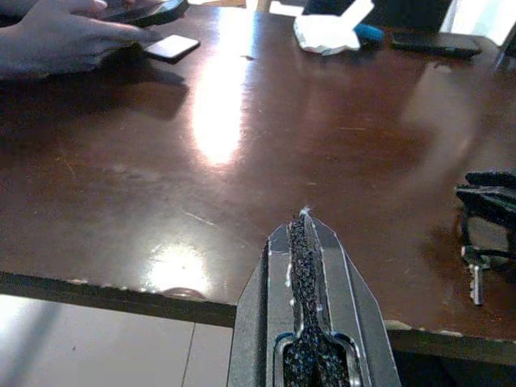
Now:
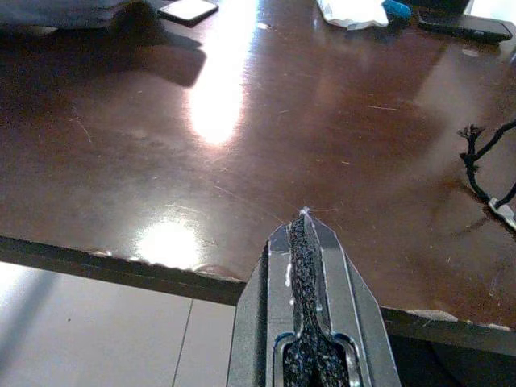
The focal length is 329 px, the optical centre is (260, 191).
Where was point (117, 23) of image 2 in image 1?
[104, 66]
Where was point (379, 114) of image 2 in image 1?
[349, 135]
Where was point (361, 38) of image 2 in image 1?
[337, 62]
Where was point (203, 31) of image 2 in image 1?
[185, 67]
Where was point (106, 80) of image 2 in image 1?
[92, 119]
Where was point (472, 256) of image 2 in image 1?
[431, 267]
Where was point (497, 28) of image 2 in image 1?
[468, 44]
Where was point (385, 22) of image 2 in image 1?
[357, 46]
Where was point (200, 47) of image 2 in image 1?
[182, 82]
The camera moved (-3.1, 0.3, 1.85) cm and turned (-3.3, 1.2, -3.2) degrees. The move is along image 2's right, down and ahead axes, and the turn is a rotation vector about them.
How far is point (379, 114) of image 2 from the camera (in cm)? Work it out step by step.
Same point in image 1: (349, 135)
Lens distortion: small
Without the rotation = (349, 135) rotated by (3.3, -1.2, 3.2) degrees = (346, 121)
Shift in x = 346 − 379 = -33 px
Pixels from centre = 346 − 260 = 86 px
Depth = (focal length × move right − pixels from centre × move ahead) / shift = (329 × (-3.1) − 86 × 1.85) / (-33) = (-1019.9 − 159.1) / (-33) = -1179 / (-33) = 35.7 cm
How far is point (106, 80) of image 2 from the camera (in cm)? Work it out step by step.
Same point in image 1: (92, 119)
Lens distortion: small
Without the rotation = (92, 119) rotated by (3.3, -1.2, 3.2) degrees = (85, 88)
Shift in x = 85 − 106 = -21 px
Pixels from centre = 85 − 260 = -175 px
Depth = (focal length × move right − pixels from centre × move ahead) / shift = (329 × (-3.1) − (-175) × 1.85) / (-21) = (-1019.9 − (-323.75)) / (-21) = -696.15 / (-21) = 33.1 cm
